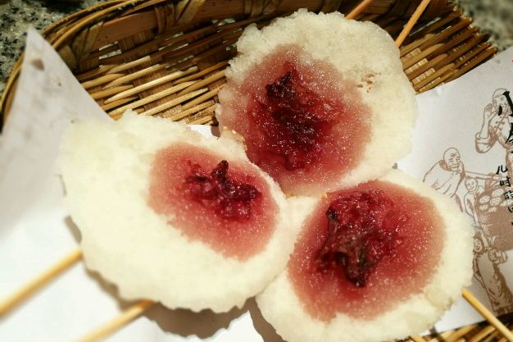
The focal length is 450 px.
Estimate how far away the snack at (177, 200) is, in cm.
15.3
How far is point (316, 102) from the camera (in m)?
0.17
